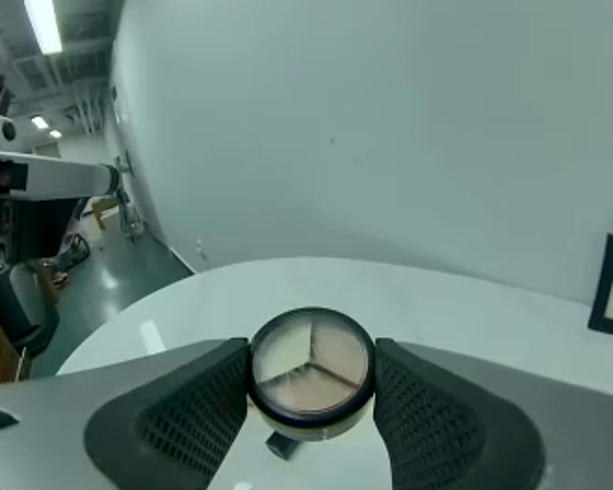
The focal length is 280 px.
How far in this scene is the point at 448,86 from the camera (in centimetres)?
31.3

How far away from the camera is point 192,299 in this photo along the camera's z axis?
0.505m

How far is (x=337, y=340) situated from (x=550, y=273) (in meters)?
0.364

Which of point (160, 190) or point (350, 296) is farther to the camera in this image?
point (160, 190)

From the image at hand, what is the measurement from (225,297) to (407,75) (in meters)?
0.472

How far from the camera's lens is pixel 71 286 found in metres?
2.427

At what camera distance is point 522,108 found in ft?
0.845

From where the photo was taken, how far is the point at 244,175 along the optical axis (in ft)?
2.763

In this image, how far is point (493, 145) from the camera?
1.003 ft

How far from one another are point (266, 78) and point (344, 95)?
245 mm

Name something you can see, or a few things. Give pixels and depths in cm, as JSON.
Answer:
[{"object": "compact", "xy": [309, 373], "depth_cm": 11.1}, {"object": "lipstick", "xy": [283, 444], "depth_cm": 22.6}]

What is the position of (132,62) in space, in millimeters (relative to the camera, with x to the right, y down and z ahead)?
(-1234, -1249, 1523)

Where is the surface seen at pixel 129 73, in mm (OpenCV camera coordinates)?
(-1395, -1297, 1710)

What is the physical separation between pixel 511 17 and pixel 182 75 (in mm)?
1118

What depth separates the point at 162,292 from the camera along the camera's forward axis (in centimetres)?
54.5

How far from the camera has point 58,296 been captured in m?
2.269

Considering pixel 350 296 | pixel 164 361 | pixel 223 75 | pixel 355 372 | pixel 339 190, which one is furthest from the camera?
pixel 223 75
